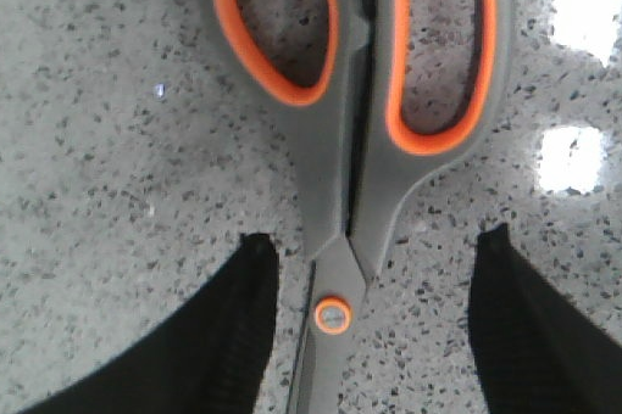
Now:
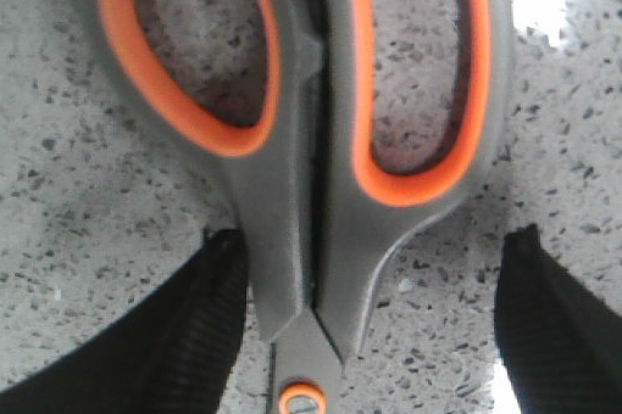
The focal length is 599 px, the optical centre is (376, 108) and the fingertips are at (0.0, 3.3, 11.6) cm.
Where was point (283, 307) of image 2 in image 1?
[324, 229]
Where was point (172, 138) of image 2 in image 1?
[252, 91]
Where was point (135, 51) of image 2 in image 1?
[232, 23]
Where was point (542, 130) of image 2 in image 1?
[537, 107]
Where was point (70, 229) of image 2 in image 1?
[167, 159]
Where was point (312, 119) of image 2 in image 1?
[358, 83]
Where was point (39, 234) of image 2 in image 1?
[144, 161]
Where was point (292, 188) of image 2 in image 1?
[338, 134]
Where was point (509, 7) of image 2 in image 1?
[513, 7]
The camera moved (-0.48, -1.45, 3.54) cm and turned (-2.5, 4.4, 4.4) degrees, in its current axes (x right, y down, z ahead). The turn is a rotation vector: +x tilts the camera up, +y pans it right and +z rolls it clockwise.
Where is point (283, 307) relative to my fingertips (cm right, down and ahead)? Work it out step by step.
In image 1: (324, 229)
Lens distortion: small
Corrected for the turn = (324, 229) rotated by (2.5, -4.4, -4.4) degrees = (286, 208)
Parallax in y = 208 - 307 = -99 px
Pixels from centre = 208 - 108 = 100 px
Depth = (focal length * move down - pixels from centre * move ahead) / parallax = (599 * (-1.45) - 100 * 3.54) / (-99) = (-868.55 - 354) / (-99) = -1222.55 / (-99) = 12.3 cm
Right of the camera = (x - centre x) * depth / focal length = (283 - 376) * 12.3 / 599 = -1.9 cm
Down from the camera = (y - centre y) * depth / focal length = (307 - 108) * 12.3 / 599 = 4.1 cm
From the fingertips = (right, down, depth) - fingertips = (-1.9, 4.1, 12.3) - (0.0, 3.3, 11.6) = (-1.9, 0.8, 0.7) cm
Between the fingers? maybe
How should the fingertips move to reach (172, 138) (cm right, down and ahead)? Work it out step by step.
In image 1: (252, 91)
Lens distortion: small
Corrected for the turn = (252, 91) rotated by (2.5, -4.4, -4.4) degrees = (201, 76)
Parallax in y = 76 - 138 = -62 px
Pixels from centre = 76 - 108 = -32 px
Depth = (focal length * move down - pixels from centre * move ahead) / parallax = (599 * (-1.45) - (-32) * 3.54) / (-62) = (-868.55 - (-113.28)) / (-62) = -755.27 / (-62) = 12.2 cm
Right of the camera = (x - centre x) * depth / focal length = (172 - 376) * 12.2 / 599 = -4.2 cm
Down from the camera = (y - centre y) * depth / focal length = (138 - 108) * 12.2 / 599 = 0.6 cm
From the fingertips = (right, down, depth) - fingertips = (-4.2, 0.6, 12.2) - (0.0, 3.3, 11.6) = (-4.2, -2.7, 0.6) cm
Between the fingers? no
